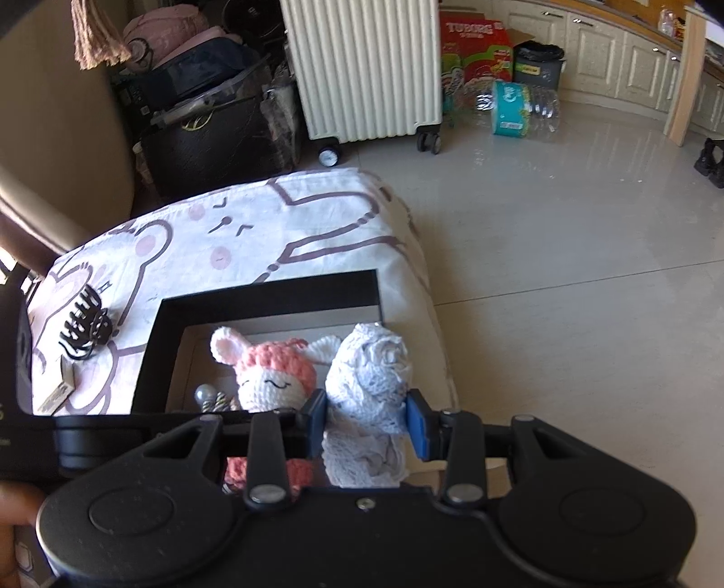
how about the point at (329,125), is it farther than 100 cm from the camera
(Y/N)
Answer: N.
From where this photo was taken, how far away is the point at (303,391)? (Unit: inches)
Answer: 8.5 in.
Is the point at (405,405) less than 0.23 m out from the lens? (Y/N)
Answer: Y.
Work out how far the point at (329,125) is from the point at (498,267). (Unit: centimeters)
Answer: 54.2 cm.
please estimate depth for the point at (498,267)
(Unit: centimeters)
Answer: 56.5 cm.
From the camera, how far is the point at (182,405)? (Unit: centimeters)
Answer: 27.1 cm.
